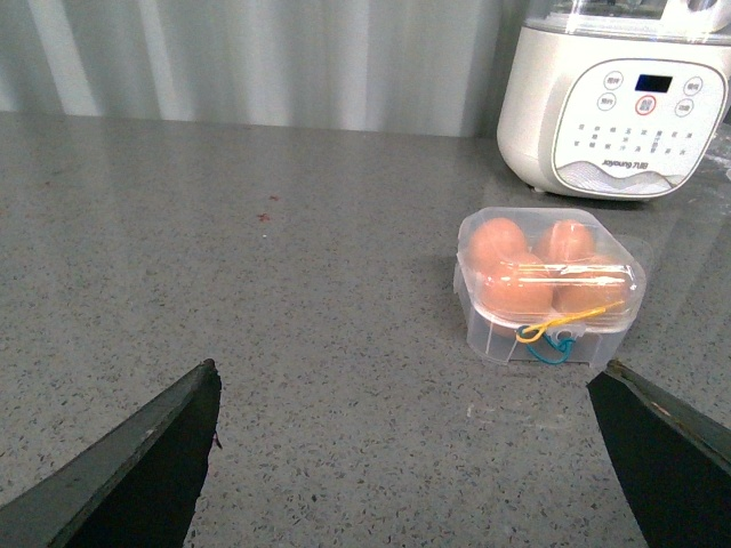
the box at (548, 287) distance to camera:
26.1 cm
the point at (99, 16) depth from viewpoint:
66.0 cm
depth difference (the point at (632, 73) farther than the point at (45, 309)):
11.4 cm
lens-to-point at (642, 321) distance:
32.5 cm
